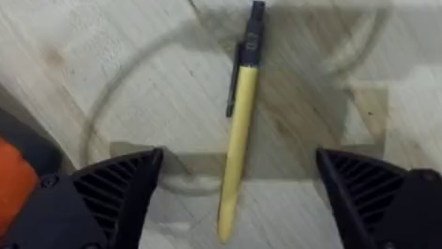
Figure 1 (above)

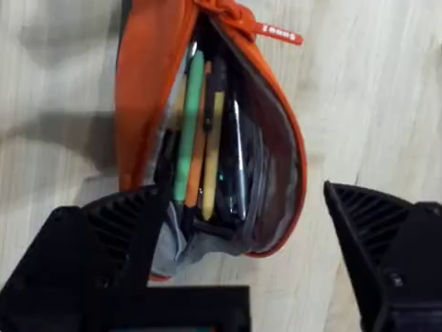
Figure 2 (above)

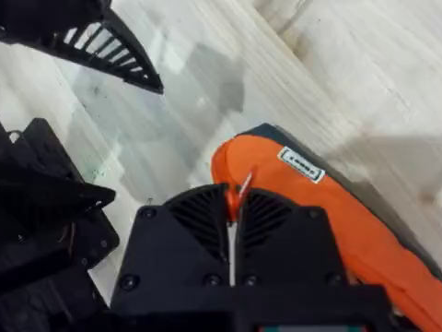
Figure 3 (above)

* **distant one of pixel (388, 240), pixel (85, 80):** pixel (85, 80)
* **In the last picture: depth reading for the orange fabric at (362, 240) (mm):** 234
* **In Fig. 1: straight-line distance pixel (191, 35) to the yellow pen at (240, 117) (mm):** 54
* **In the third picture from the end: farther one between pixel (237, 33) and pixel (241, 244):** pixel (241, 244)
